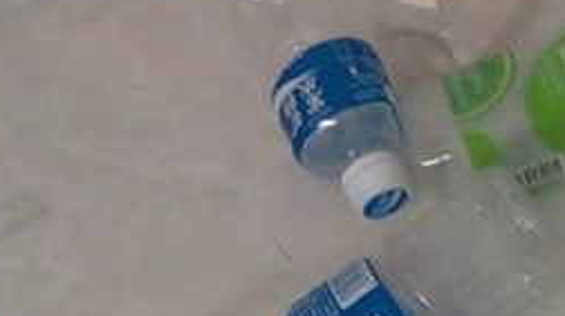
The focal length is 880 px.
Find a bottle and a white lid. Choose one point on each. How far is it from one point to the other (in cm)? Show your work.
Bottle: at (337, 119), depth ≈ 44.1 cm
White lid: at (377, 187), depth ≈ 43.2 cm
Gap across the image ≈ 3.8 cm
Depth gap = 44.1 - 43.2 = 0.9 cm
Distance = sqrt(gap across the image^2 + depth gap^2) = sqrt(3.8^2 + 0.9^2) = 3.9 cm
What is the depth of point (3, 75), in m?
0.702
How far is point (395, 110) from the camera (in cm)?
45.1
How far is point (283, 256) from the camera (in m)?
0.481
